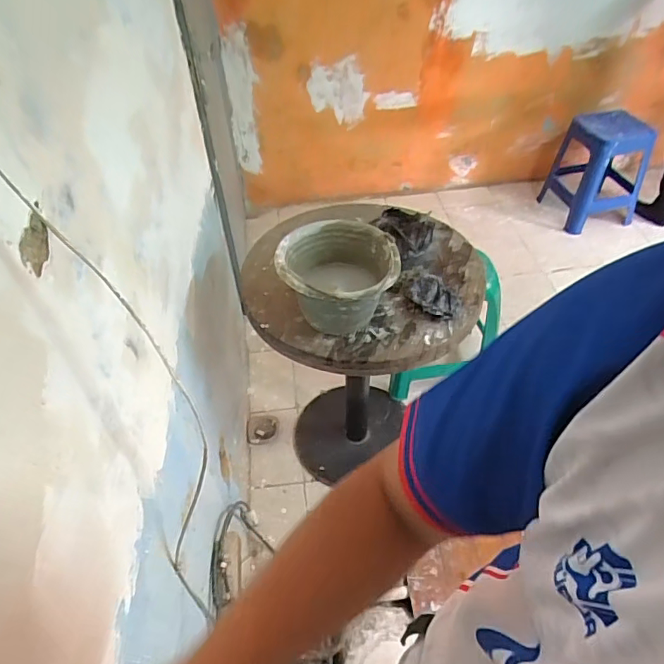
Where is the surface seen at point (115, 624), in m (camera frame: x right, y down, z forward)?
(-0.249, 0.337, 0.580)

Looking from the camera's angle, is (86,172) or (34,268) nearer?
(34,268)

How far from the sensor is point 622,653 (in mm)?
191

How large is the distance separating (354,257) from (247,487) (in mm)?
923

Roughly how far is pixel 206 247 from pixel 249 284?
1.071ft

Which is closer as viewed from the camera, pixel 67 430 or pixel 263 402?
pixel 67 430

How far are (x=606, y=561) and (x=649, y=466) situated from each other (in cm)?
4.2

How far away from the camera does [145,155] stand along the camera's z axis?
0.92 m

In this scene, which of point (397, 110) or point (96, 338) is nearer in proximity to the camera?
point (96, 338)

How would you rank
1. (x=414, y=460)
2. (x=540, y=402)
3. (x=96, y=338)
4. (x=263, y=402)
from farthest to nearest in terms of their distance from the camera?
(x=263, y=402) > (x=96, y=338) > (x=414, y=460) > (x=540, y=402)

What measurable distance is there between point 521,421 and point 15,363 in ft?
1.36

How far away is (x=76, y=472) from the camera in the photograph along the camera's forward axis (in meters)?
0.52

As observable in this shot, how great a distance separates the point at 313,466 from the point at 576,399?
157.7 cm

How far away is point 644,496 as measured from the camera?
0.19 metres

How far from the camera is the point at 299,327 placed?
1148 millimetres

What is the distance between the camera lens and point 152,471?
0.77 metres

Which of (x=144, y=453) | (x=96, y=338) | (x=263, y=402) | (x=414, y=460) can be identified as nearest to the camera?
(x=414, y=460)

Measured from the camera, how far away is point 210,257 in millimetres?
1522

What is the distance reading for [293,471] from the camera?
1.72m

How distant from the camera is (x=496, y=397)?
0.28 metres

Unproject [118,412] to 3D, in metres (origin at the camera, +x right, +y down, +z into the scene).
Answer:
(-0.281, 0.105, 0.661)

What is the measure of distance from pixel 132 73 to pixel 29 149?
1.675ft

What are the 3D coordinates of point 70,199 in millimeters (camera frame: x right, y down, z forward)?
(-299, -152, 576)
